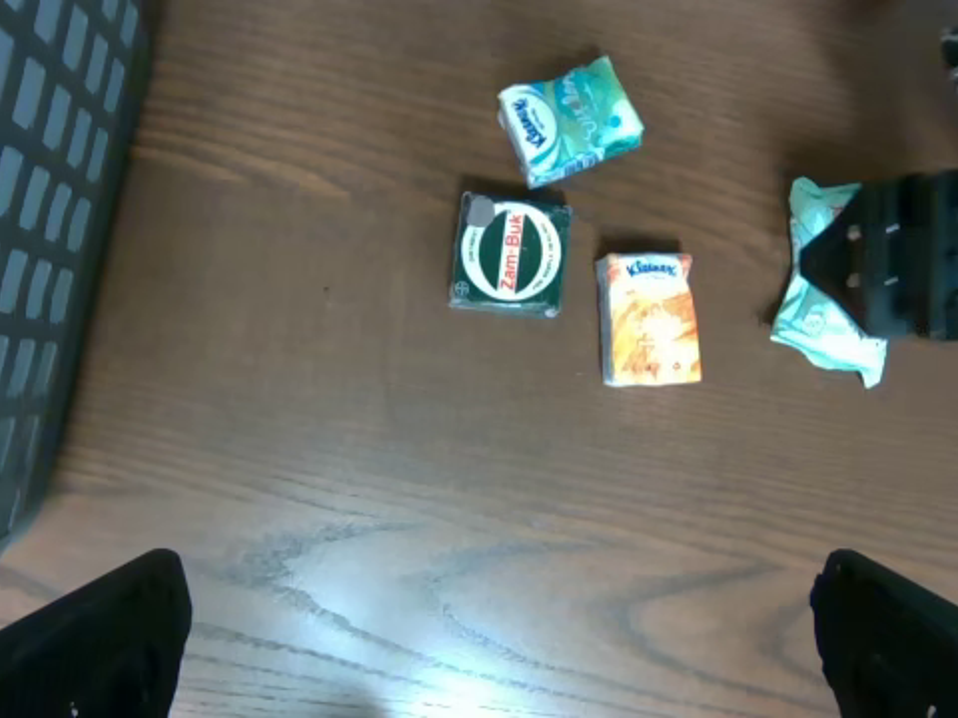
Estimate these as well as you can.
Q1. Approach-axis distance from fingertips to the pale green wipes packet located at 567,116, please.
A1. 30.9 centimeters

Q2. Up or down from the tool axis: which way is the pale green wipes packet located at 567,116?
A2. up

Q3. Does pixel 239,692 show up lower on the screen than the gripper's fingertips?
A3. yes

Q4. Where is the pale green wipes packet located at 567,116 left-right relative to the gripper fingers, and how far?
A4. 3.9 centimeters to the right

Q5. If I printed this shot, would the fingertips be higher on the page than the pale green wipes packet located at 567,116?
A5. no

